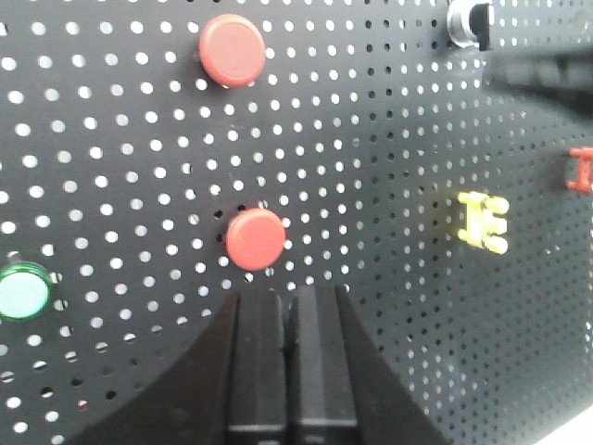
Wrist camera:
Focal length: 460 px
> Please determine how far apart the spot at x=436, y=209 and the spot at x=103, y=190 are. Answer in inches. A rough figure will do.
roughly 10 in
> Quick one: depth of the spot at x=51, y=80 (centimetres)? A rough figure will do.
Estimated at 24 cm.
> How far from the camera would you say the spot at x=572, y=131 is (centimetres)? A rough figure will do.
Maybe 45 cm.
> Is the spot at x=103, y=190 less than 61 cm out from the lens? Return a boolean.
True
